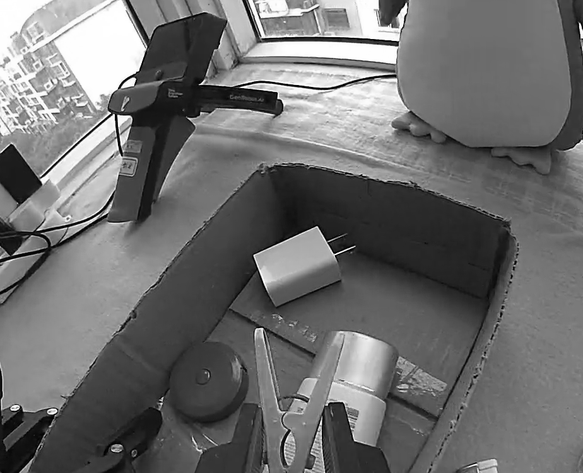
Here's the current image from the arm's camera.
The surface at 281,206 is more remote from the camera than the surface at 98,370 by 8.6 centimetres.
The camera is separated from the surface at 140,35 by 52.0 centimetres.
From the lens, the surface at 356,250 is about 26.2 centimetres away.
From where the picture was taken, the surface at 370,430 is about 16.0 centimetres away.
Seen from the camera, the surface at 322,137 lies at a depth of 38.0 centimetres.
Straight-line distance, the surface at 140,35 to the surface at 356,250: 50.3 centimetres.
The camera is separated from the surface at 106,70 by 50.2 centimetres.
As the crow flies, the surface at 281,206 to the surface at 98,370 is 16.2 centimetres.
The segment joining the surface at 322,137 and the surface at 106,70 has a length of 36.3 centimetres.
